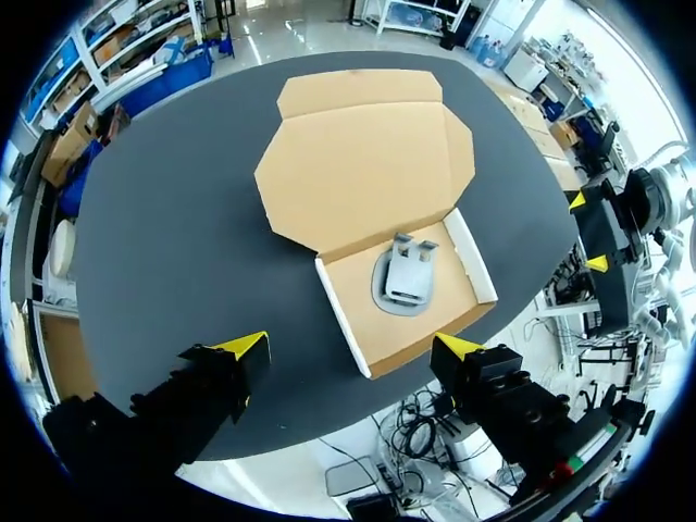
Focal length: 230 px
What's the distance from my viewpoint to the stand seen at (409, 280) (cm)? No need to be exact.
26 centimeters

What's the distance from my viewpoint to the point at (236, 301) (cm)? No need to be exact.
25 centimeters

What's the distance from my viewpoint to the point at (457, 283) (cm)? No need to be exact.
29 centimeters

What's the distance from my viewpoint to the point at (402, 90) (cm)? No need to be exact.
19 centimeters

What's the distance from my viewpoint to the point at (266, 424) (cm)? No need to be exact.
21 centimeters

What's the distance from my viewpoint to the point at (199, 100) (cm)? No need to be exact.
32 centimeters

